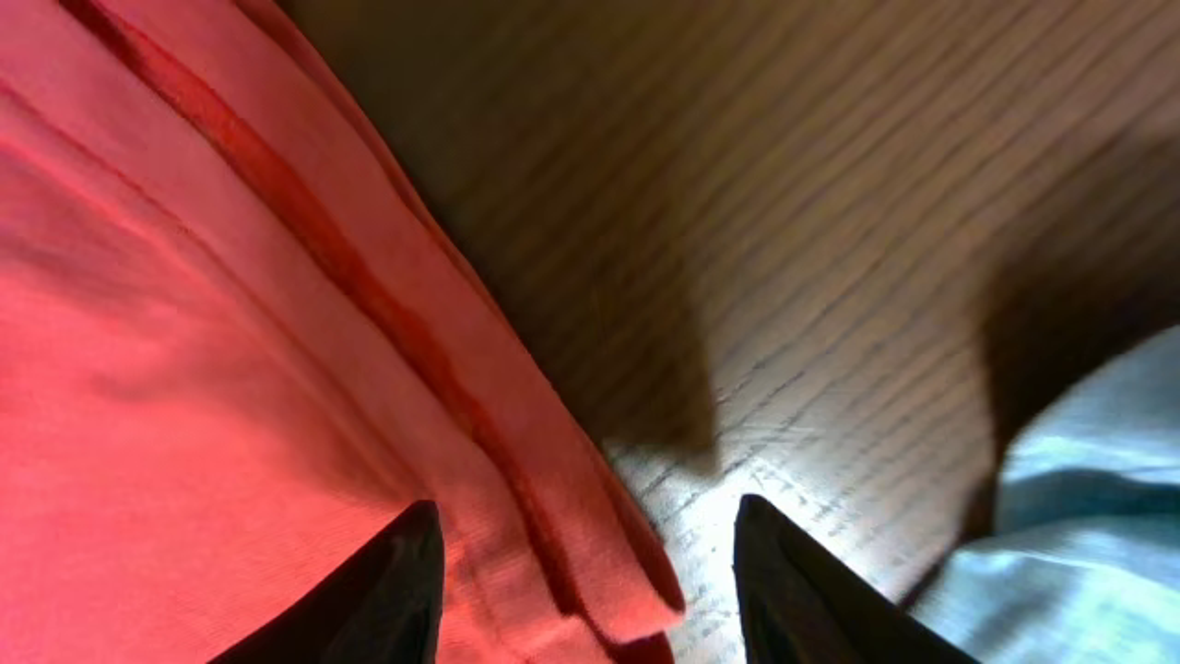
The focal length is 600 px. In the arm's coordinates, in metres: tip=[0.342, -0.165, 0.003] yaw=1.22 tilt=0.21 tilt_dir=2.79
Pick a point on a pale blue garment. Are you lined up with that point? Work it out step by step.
Pale blue garment: pixel (1059, 591)
Where the gripper would land: (583, 514)
Error right in the image ≈ 0.082 m
Error up in the image ≈ -0.012 m
Image right, in the arm's axes = (cos(yaw), sin(yaw)) = (cos(1.22), sin(1.22)) = (0.344, 0.939)
Image up, in the arm's axes = (-sin(yaw), cos(yaw)) = (-0.939, 0.344)
Move = error right × image right + error up × image up = 0.082 × (0.344, 0.939) + (-0.012) × (-0.939, 0.344) = (0.039, 0.073) m
New position = tip + move = (0.342, -0.165) + (0.039, 0.073) = (0.381, -0.092) m
Length of the move = √(0.039² + 0.073²) = 0.083 m
Lined up (within 0.02 m)? 0.083 ≥ 0.02, so no
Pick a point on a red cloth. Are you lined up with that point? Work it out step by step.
Red cloth: pixel (271, 380)
Where the gripper would land: (583, 514)
Error right in the image ≈ -0.054 m
Error up in the image ≈ 0.023 m
Image right, in the arm's axes = (cos(yaw), sin(yaw)) = (cos(1.22), sin(1.22)) = (0.344, 0.939)
Image up, in the arm's axes = (-sin(yaw), cos(yaw)) = (-0.939, 0.344)
Move = error right × image right + error up × image up = -0.054 × (0.344, 0.939) + 0.023 × (-0.939, 0.344) = (-0.040, -0.043) m
New position = tip + move = (0.342, -0.165) + (-0.040, -0.043) = (0.302, -0.208) m
Length of the move = √((-0.040)² + (-0.043)²) = 0.059 m
Lined up (within 0.02 m)? 0.059 ≥ 0.02, so no
